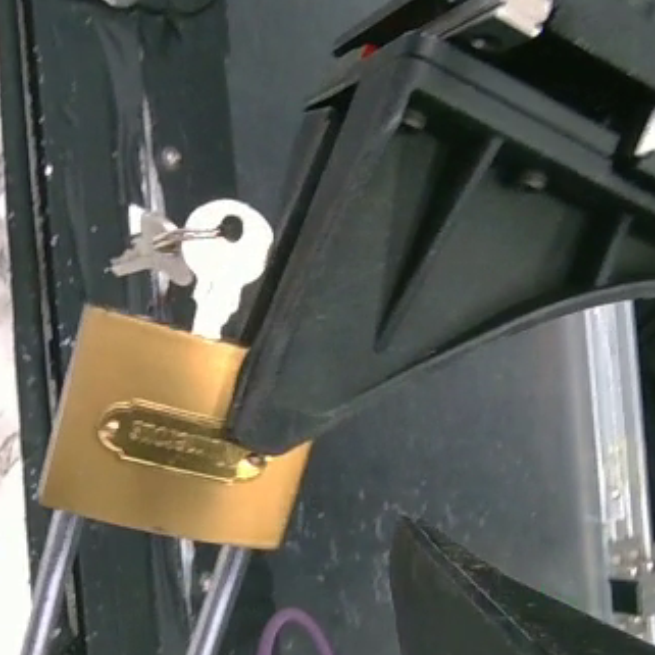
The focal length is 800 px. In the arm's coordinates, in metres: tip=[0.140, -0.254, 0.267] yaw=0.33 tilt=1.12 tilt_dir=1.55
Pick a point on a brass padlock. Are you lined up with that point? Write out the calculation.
Brass padlock: at (139, 458)
Where the gripper would land if it went straight down: (78, 540)
Gap right in the image ≈ 0.003 m
Gap up in the image ≈ 0.018 m
Image right, in the arm's axes = (cos(yaw), sin(yaw)) = (cos(0.33), sin(0.33)) = (0.946, 0.324)
Image up, in the arm's axes = (-sin(yaw), cos(yaw)) = (-0.324, 0.946)
Move = gap right × image right + gap up × image up = 0.003 × (0.946, 0.324) + 0.018 × (-0.324, 0.946) = (-0.003, 0.018) m
Target = tip + move = (0.140, -0.254) + (-0.003, 0.018) = (0.137, -0.236) m
Length of the move = √((-0.003)² + 0.018²) = 0.018 m
Lined up (within 0.02 m)? 0.018 < 0.02, so yes
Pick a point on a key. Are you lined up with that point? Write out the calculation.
Key: at (225, 264)
Where the gripper would land if it went straight down: (78, 540)
Gap right in the image ≈ 0.019 m
Gap up in the image ≈ 0.061 m
Image right, in the arm's axes = (cos(yaw), sin(yaw)) = (cos(0.33), sin(0.33)) = (0.946, 0.324)
Image up, in the arm's axes = (-sin(yaw), cos(yaw)) = (-0.324, 0.946)
Move = gap right × image right + gap up × image up = 0.019 × (0.946, 0.324) + 0.061 × (-0.324, 0.946) = (-0.002, 0.064) m
Target = tip + move = (0.140, -0.254) + (-0.002, 0.064) = (0.138, -0.190) m
Length of the move = √((-0.002)² + 0.064²) = 0.064 m
Lined up (within 0.02 m)? 0.064 ≥ 0.02, so no
